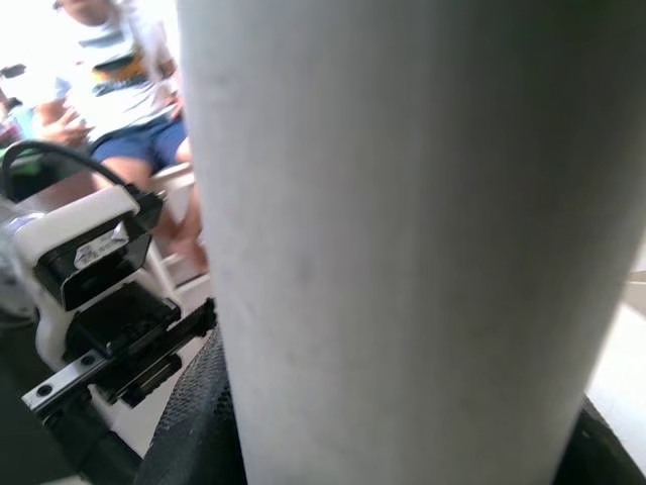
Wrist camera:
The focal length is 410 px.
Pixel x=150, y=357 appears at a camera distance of 8 in.
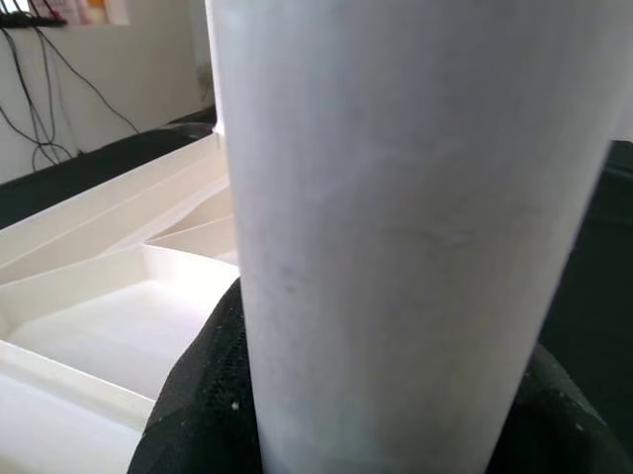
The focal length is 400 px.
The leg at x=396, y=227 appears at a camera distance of 2 in.
